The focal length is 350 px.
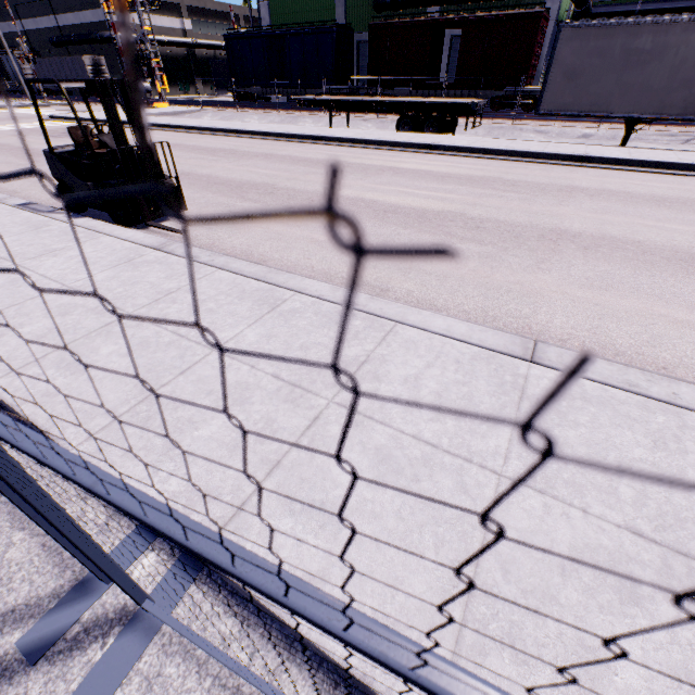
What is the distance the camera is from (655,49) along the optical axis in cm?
1176

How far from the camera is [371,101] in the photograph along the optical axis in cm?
1700

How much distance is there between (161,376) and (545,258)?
5478 millimetres

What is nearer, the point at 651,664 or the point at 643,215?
the point at 651,664

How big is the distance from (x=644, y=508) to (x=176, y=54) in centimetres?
6745

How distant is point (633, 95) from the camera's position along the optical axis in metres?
12.6

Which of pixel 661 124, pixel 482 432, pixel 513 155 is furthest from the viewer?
pixel 661 124

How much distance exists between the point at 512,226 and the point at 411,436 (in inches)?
225

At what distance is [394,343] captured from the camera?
3.23m

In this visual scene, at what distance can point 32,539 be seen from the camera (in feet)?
6.57

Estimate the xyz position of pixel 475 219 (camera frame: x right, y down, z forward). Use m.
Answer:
(2.52, -2.52, 6.86)

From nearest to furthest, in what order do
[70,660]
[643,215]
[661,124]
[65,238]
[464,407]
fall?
[70,660] → [464,407] → [65,238] → [643,215] → [661,124]

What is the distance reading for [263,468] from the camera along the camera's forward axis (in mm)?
2197

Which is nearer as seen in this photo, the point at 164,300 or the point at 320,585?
the point at 320,585

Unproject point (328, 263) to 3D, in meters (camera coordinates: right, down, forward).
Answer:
(-0.29, -1.28, 5.27)

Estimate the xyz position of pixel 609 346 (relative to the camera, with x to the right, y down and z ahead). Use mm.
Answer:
(2725, -6, 3611)

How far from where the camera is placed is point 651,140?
1641 centimetres

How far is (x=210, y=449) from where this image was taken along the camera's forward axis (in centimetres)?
231

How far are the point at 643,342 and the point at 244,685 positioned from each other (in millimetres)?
4443

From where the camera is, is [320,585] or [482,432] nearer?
[320,585]

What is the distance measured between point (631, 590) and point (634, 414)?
1327 mm

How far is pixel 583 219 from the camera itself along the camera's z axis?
6.84 metres

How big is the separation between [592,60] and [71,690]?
19231mm
